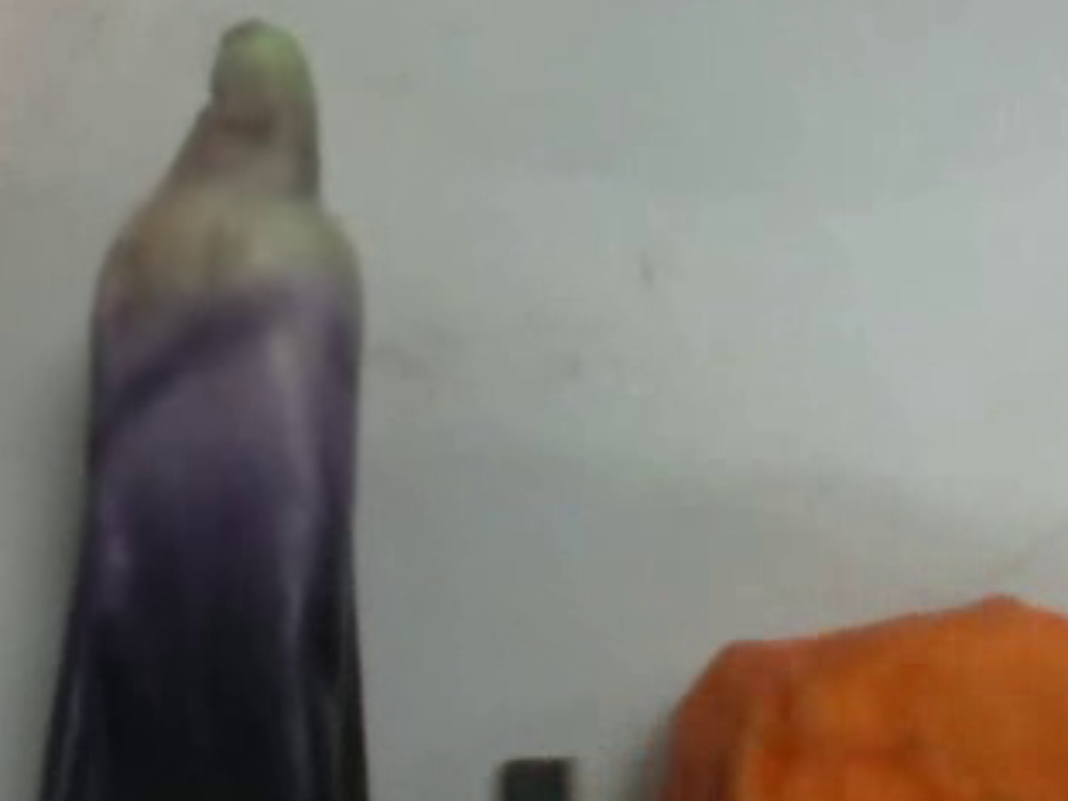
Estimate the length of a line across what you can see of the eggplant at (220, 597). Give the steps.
Actual span ≈ 2.9 cm
Endpoints: (77, 583), (352, 611)
Span in the image = √((352 − 77)² + (611 − 583)²) = 276 px
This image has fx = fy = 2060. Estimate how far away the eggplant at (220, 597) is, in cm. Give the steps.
Depth = focal length × actual span ÷ span in the image = 2060 × 2.9 ÷ 276 = 21.6 cm
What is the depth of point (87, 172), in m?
0.254
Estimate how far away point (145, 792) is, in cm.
21.0
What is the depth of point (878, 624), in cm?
22.1
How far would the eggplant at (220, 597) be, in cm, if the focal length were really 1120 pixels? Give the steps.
Depth = focal length × actual span ÷ span in the image = 1120 × 2.9 ÷ 276 = 11.8 cm
